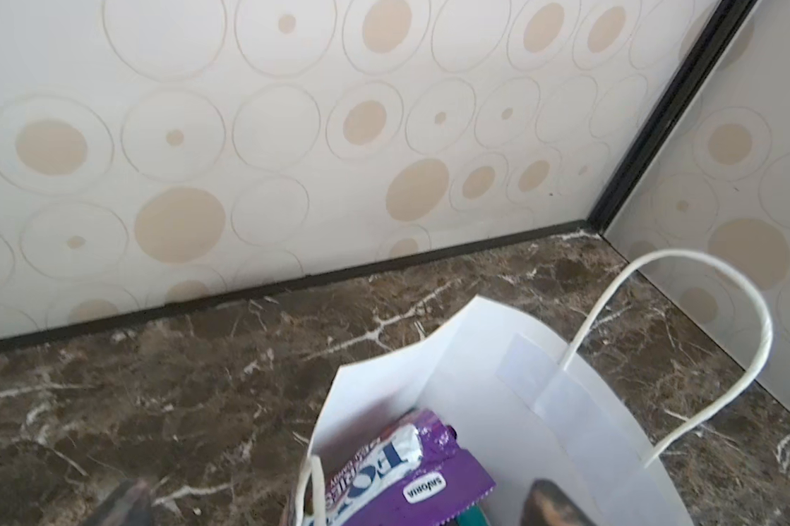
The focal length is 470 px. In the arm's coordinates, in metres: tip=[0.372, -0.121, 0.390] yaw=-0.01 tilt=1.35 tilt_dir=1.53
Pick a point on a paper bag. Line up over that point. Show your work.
Paper bag: at (582, 435)
Spot straight below the gripper: below the picture
Offset right in the picture ≈ 0.170 m
Offset up in the picture ≈ 0.105 m
Picture right, in the arm's axes = (cos(yaw), sin(yaw)) = (cos(-0.01), sin(-0.01)) = (1.000, -0.010)
Picture up, in the arm's axes = (-sin(yaw), cos(yaw)) = (0.010, 1.000)
Move = offset right * picture right + offset up * picture up = 0.170 * (1.000, -0.010) + 0.105 * (0.010, 1.000) = (0.171, 0.103) m
Goal = tip + move = (0.372, -0.121) + (0.171, 0.103) = (0.543, -0.018) m
Distance to move = sqrt(0.171^2 + 0.103^2) = 0.200 m
Lined up before the move (within 0.02 m)? 0.200 >= 0.02, so no
